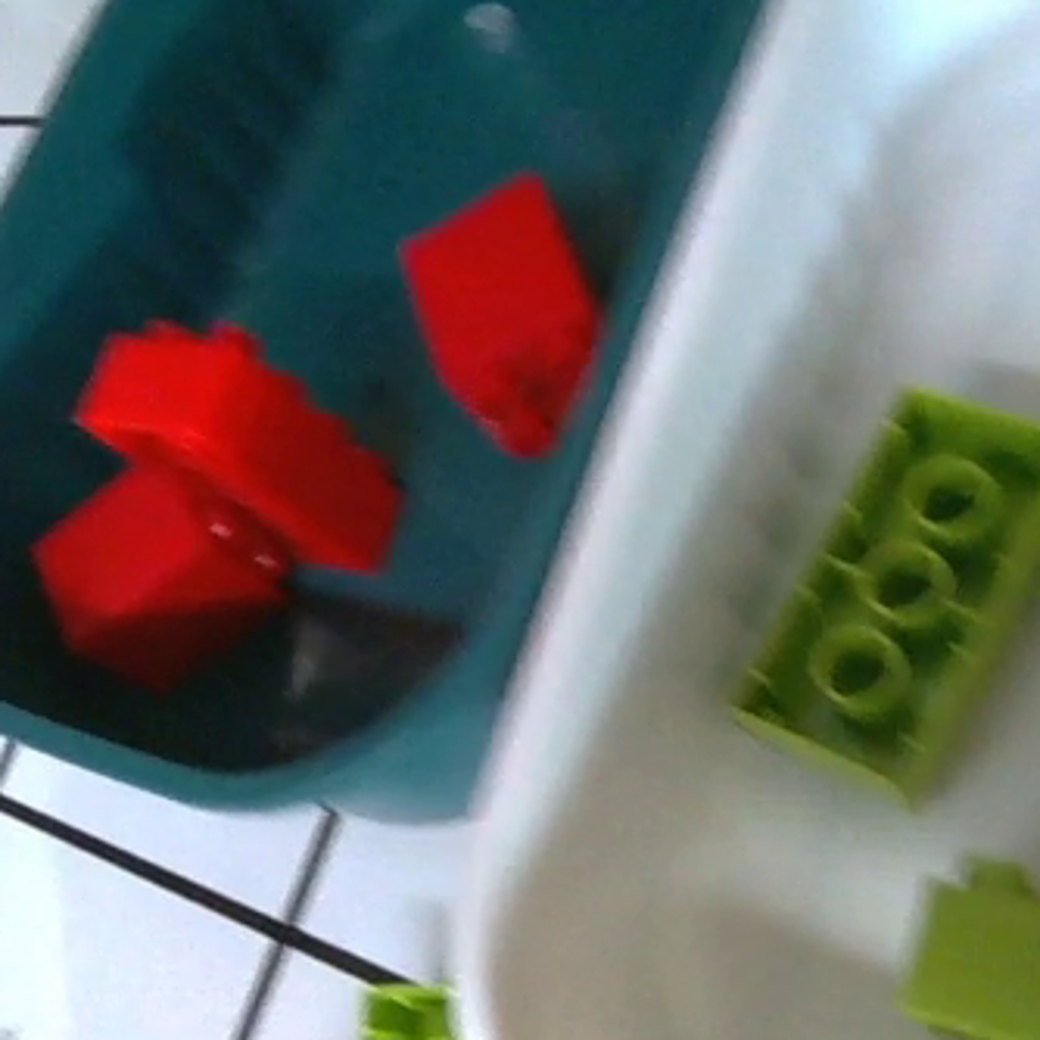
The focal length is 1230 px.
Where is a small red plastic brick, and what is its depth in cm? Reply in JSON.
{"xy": [502, 297], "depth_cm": 23.9}
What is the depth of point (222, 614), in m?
0.271
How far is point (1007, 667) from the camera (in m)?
0.205
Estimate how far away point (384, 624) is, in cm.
26.6
